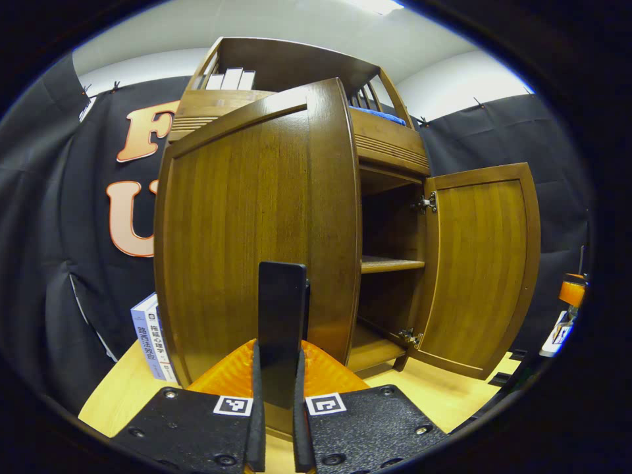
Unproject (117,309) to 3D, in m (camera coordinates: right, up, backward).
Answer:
(-0.812, -0.356, -0.534)

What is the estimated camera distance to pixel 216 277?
0.636 feet

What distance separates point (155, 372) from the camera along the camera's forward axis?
1.036ft

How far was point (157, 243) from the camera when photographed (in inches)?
9.35

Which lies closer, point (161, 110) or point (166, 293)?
point (166, 293)

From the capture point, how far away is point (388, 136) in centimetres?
40.7

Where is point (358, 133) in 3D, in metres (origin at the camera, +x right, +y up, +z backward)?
(0.095, 0.234, -0.375)

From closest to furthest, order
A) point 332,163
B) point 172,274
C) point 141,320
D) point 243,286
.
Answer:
1. point 332,163
2. point 243,286
3. point 172,274
4. point 141,320

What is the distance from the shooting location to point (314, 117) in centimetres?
15.1

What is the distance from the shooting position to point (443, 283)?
0.400 m

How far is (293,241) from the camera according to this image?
162 millimetres

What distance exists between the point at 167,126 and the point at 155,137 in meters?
0.067

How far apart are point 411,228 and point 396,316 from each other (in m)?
0.278

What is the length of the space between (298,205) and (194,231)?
0.135m

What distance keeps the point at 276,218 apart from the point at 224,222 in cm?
6.1

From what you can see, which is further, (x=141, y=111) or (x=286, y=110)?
(x=141, y=111)

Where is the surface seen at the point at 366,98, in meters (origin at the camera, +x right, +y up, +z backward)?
(0.225, 0.594, -0.627)

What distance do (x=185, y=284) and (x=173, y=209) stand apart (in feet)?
0.385

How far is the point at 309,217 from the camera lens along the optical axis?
6.18 inches

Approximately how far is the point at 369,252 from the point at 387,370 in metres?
0.436

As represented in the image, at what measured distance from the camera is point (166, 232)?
0.238 meters

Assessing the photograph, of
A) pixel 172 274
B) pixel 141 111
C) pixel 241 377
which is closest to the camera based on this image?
pixel 241 377
